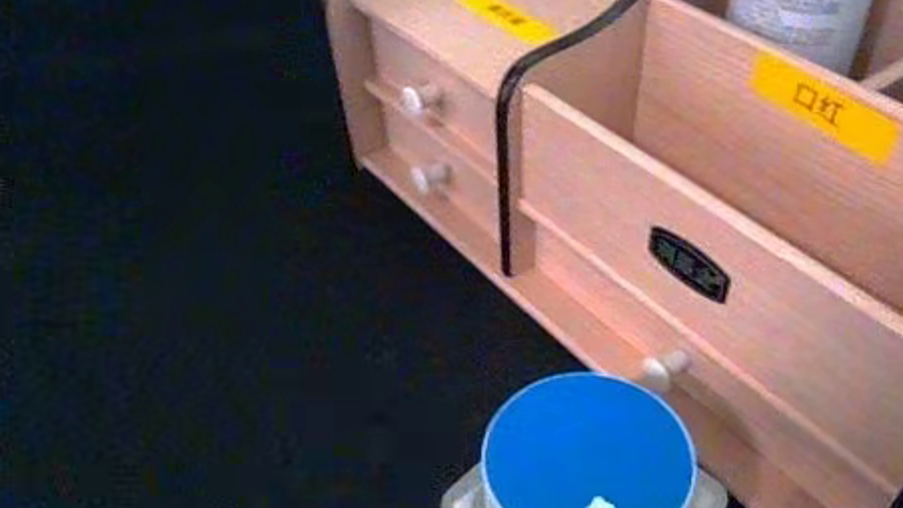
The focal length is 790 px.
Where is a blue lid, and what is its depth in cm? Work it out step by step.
Pixel: (586, 455)
Edge pixels: (484, 464), (694, 464)
Span in the image = 694 - 484 = 210 px
True span ≈ 5.2 cm
Depth = focal length * true span / span in the image = 790 * 5.2 / 210 = 19.6 cm
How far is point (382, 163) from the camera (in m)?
0.364
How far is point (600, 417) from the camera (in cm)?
20.5
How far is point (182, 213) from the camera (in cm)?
35.3
